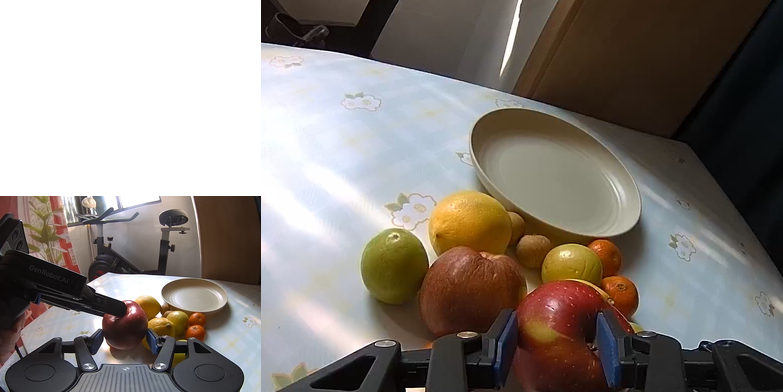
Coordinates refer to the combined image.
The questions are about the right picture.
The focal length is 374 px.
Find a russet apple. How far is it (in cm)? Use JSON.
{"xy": [472, 291], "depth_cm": 18.8}
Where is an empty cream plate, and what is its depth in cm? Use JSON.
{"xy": [553, 176], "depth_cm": 38.8}
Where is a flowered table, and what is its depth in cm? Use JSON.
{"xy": [287, 151], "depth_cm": 25.0}
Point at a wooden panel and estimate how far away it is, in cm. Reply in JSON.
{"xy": [662, 16], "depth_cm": 48.8}
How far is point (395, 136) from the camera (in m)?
0.326
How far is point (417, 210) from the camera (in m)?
0.279
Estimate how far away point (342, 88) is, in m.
0.339
